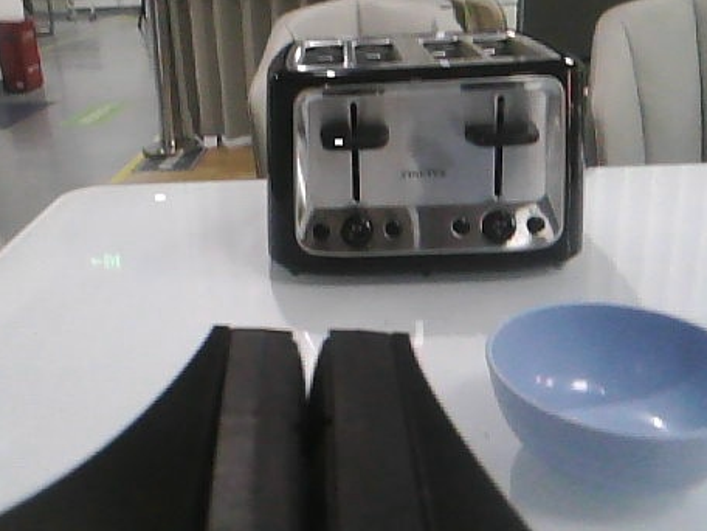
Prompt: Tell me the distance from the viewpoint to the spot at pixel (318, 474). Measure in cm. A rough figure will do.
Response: 9

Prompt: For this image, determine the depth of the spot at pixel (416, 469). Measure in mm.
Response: 85

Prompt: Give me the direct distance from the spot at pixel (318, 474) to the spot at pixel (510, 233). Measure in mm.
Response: 564

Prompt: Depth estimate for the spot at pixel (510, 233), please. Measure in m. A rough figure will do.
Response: 0.63

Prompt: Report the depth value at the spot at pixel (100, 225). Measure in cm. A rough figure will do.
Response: 81

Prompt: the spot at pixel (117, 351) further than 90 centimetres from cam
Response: Nope

